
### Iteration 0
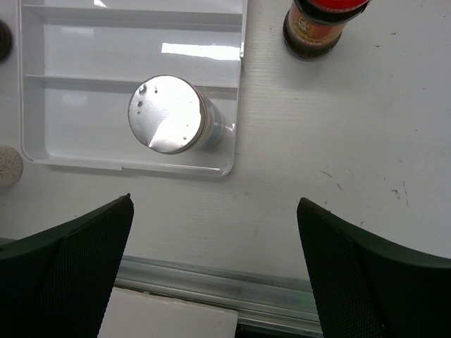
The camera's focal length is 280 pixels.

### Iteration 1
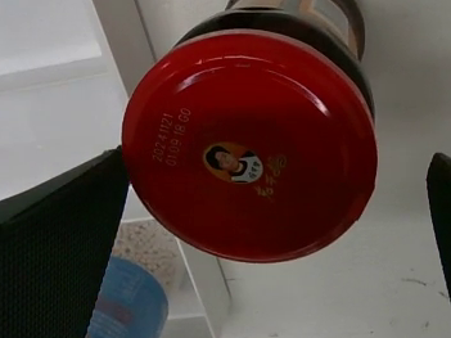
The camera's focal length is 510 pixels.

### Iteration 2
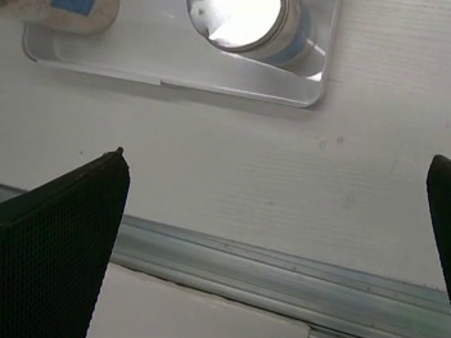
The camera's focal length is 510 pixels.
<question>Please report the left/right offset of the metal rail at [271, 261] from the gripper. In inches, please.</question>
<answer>Just about 0.7 inches to the left.</answer>
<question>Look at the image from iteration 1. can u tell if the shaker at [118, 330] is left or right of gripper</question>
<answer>Should be left.</answer>
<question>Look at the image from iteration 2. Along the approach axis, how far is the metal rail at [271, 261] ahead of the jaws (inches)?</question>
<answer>The metal rail at [271, 261]: 3.7 inches.</answer>
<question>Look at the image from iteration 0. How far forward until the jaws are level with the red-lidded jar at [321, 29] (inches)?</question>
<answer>Estimated 6.9 inches.</answer>
